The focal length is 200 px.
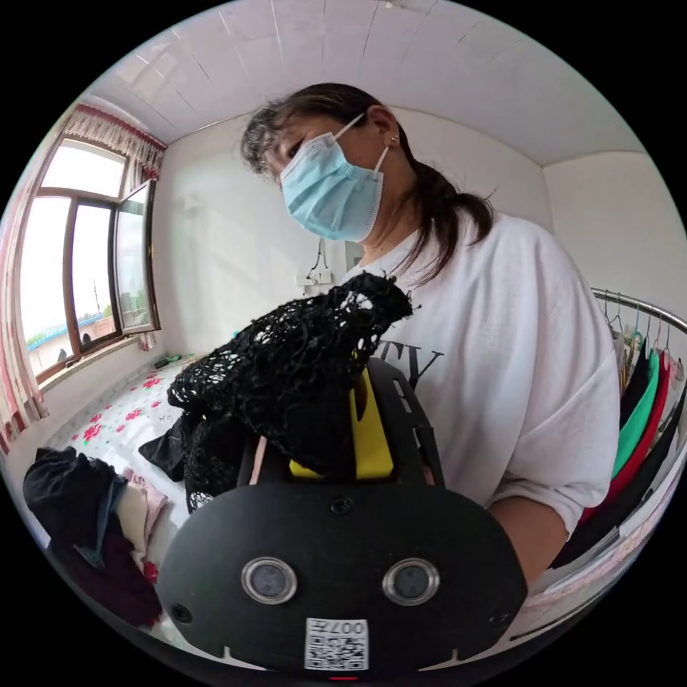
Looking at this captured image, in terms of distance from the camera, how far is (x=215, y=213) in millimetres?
1794

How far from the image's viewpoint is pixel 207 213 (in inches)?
69.97

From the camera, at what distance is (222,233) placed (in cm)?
189.6

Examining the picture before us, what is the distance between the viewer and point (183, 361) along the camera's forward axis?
7.122 feet

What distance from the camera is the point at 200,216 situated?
5.811 ft
